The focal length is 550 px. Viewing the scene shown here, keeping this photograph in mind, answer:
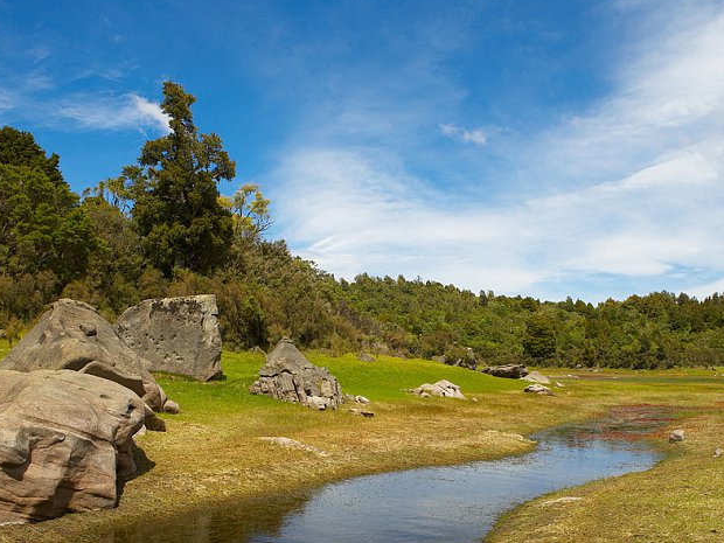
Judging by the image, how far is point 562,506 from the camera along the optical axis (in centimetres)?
1776

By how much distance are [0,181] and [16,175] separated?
6.67ft

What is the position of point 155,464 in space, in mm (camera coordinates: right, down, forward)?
(-7635, 7152, 20275)

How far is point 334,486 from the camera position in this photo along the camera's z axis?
21069 mm

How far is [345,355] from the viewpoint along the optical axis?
70.7 metres

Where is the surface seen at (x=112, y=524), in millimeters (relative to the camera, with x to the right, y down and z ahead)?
(-6794, 6916, 14867)

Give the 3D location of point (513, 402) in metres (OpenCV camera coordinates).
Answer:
(14.44, 12.52, 52.48)

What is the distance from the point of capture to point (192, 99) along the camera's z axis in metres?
75.1

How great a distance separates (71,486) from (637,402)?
5997 cm

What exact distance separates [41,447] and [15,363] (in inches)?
504

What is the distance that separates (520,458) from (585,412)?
25559 millimetres

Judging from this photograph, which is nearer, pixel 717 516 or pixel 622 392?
pixel 717 516

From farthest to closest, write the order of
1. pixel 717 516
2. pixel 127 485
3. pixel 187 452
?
pixel 187 452, pixel 127 485, pixel 717 516

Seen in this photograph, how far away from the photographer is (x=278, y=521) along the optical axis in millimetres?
16476

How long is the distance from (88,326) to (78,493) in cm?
1430

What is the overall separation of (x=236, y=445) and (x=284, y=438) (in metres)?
2.41

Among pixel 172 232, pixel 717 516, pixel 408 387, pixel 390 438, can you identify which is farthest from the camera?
pixel 172 232

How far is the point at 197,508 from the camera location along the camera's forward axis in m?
17.2

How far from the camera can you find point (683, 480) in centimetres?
1873

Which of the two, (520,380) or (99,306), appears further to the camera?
(520,380)

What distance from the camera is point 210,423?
90.6ft

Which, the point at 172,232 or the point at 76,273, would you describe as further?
the point at 172,232

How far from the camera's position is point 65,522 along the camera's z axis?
14.4 metres
